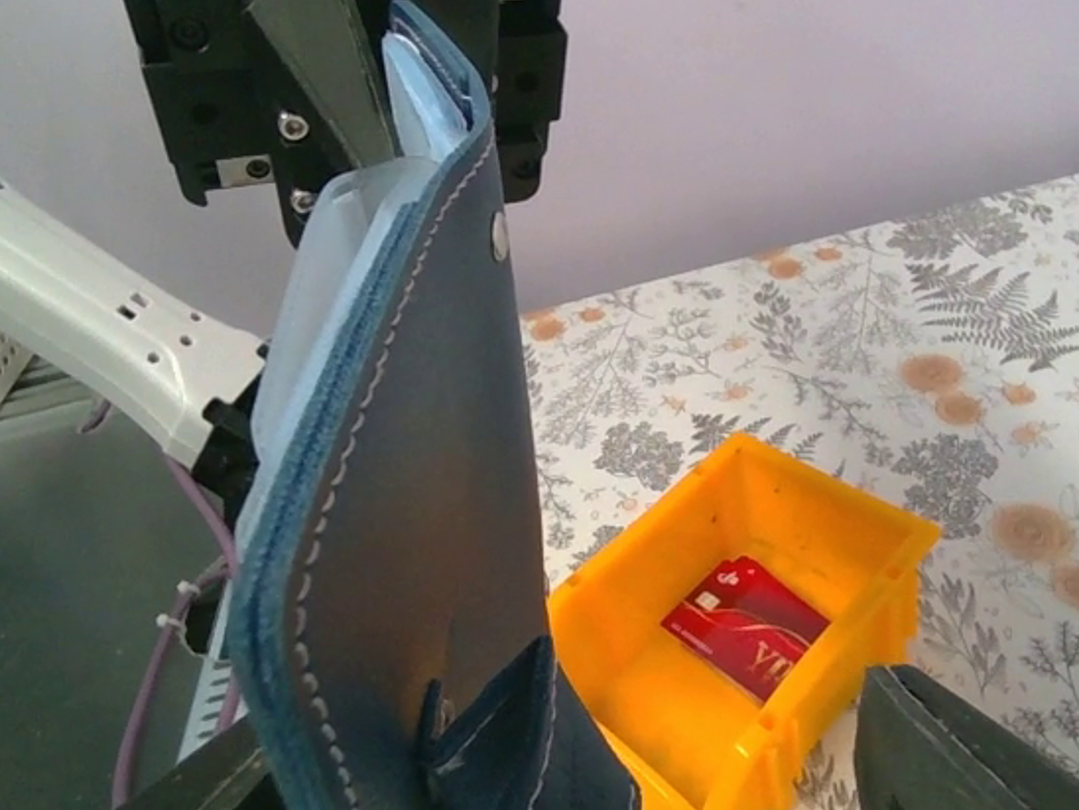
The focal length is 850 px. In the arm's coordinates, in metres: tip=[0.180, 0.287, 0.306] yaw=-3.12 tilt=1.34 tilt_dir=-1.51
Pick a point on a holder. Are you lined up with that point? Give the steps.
Holder: at (394, 505)
Going straight down, the gripper lands: below the picture
Error right in the picture ≈ -0.012 m
Error up in the picture ≈ -0.004 m
Picture right, in the arm's axes = (cos(yaw), sin(yaw)) = (cos(-3.12), sin(-3.12)) = (-1.000, -0.022)
Picture up, in the arm's axes = (-sin(yaw), cos(yaw)) = (0.022, -1.000)
Move = error right * picture right + error up * picture up = -0.012 * (-1.000, -0.022) + (-0.004) * (0.022, -1.000) = (0.012, 0.004) m
New position = tip + move = (0.180, 0.287) + (0.012, 0.004) = (0.192, 0.291) m
Length of the move = sqrt(0.012^2 + 0.004^2) = 0.013 m
Lined up (within 0.02 m)? 0.013 < 0.02, so yes
